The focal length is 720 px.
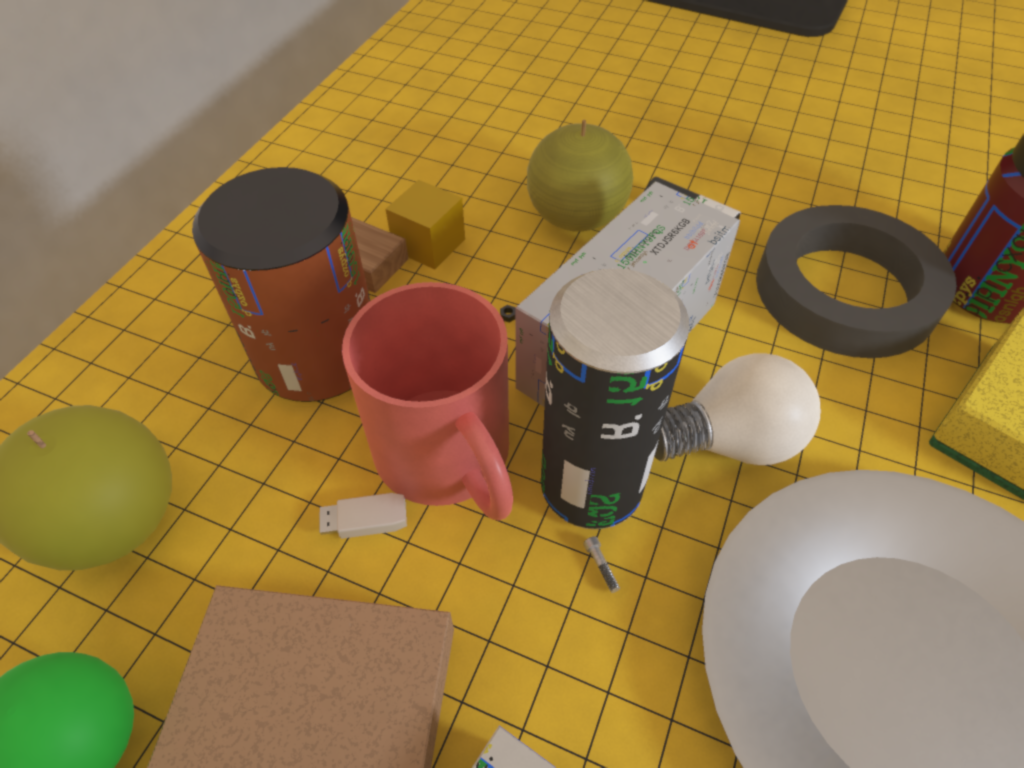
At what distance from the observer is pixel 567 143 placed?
0.455 metres

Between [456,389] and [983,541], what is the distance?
274 millimetres

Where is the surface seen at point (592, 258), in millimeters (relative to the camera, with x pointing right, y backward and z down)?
(43, -384, -67)

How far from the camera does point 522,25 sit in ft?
2.220

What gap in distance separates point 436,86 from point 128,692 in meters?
0.503

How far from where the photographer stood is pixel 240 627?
12.22 inches

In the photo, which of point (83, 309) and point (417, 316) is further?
point (83, 309)

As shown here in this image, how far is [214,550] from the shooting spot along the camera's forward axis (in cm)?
35.8

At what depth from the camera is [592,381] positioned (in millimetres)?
268

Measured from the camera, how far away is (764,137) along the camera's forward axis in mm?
567

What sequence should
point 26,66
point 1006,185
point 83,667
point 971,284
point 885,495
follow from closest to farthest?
1. point 83,667
2. point 885,495
3. point 1006,185
4. point 971,284
5. point 26,66

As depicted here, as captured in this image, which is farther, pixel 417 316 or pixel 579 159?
pixel 579 159

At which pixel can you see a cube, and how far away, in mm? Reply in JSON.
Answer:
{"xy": [427, 222], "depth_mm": 454}

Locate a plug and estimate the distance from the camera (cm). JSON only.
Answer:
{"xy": [364, 515], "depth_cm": 36.0}

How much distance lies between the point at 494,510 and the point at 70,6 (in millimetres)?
501

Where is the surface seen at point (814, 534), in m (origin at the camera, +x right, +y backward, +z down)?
(0.146, -0.350, 0.073)

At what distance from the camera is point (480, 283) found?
47.0cm

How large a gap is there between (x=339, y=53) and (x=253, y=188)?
1.878 ft

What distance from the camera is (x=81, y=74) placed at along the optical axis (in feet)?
1.811
